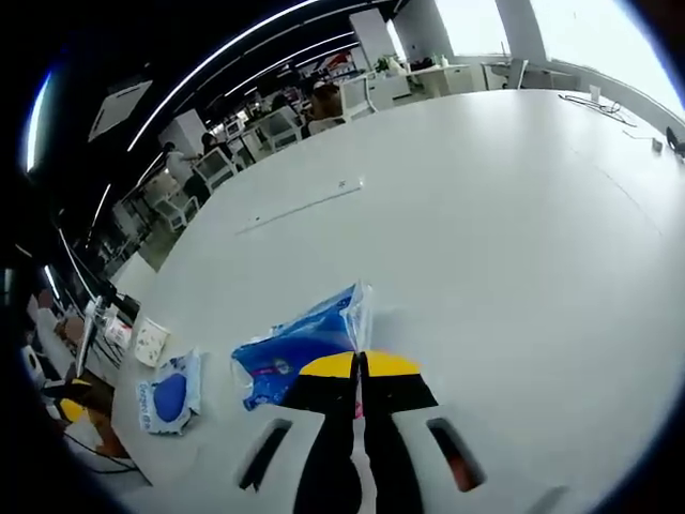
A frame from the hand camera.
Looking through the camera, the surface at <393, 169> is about 38.6 centimeters away.
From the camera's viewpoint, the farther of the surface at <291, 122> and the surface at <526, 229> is the surface at <291, 122>.
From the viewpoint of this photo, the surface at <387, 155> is 43.8 centimeters away.
